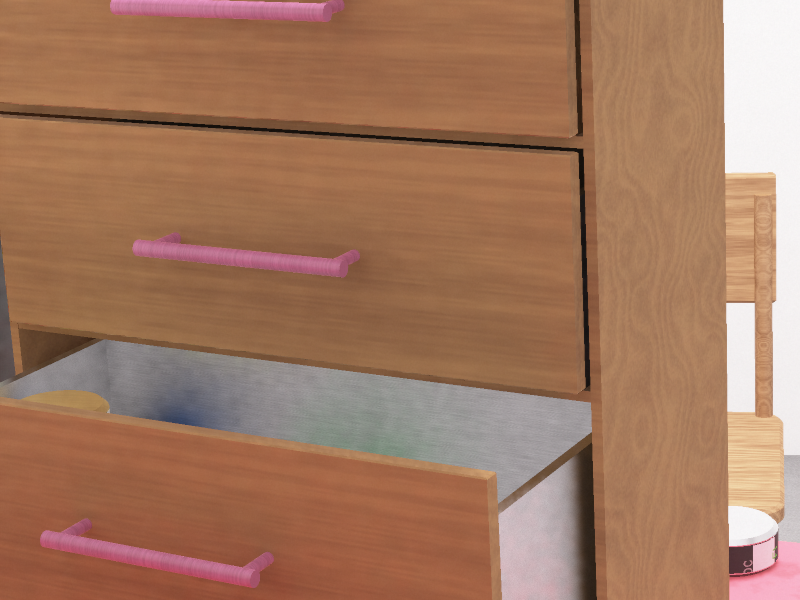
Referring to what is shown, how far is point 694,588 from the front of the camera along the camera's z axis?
1.449m

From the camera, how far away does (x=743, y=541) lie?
178.2cm

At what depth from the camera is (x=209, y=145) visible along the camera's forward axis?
1359 mm

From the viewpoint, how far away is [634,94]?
127.6 cm

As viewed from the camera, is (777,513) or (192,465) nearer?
(192,465)

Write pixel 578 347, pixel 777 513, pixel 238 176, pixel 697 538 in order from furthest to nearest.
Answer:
pixel 777 513 > pixel 697 538 > pixel 238 176 > pixel 578 347

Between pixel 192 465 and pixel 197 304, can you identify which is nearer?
pixel 192 465

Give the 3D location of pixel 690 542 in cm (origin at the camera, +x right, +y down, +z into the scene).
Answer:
(20.1, 16.8, 143.3)

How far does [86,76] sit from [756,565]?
2.474ft

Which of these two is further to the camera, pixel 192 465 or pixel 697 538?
pixel 697 538

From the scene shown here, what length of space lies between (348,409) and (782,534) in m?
2.641

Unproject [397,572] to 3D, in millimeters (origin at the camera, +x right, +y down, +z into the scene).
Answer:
(-1, 161, 1224)

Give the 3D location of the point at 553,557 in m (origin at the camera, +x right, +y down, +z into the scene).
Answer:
(0.094, 0.158, 1.268)

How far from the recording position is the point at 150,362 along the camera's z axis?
1.557 m

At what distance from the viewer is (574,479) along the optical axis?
50.57 inches

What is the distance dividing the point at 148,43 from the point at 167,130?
58 millimetres

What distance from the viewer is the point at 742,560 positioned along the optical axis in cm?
178.4

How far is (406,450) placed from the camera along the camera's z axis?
146.1 cm

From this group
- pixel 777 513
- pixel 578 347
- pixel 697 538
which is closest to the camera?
pixel 578 347

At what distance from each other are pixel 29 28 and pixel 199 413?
0.319m

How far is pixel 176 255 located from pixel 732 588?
660 mm

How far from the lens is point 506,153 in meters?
1.250

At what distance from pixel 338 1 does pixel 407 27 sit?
0.157 feet
